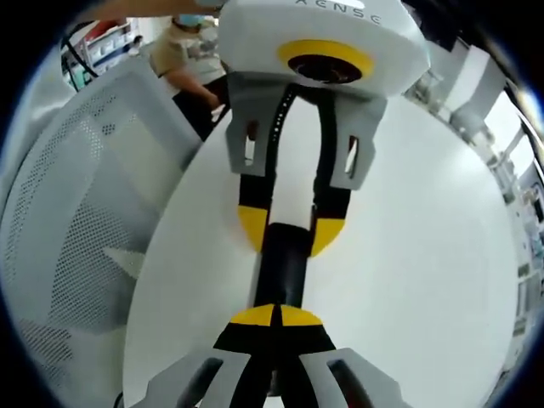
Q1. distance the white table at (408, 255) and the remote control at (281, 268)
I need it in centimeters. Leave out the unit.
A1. 15.2

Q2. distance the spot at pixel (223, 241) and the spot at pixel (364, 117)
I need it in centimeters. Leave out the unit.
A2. 14.8

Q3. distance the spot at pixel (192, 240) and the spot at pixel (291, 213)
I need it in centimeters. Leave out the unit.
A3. 10.0

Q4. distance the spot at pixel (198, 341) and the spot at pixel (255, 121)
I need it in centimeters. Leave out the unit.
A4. 17.6

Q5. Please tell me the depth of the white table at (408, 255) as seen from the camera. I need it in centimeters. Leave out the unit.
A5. 16.4

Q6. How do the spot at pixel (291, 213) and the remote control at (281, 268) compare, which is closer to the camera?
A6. remote control at (281, 268)

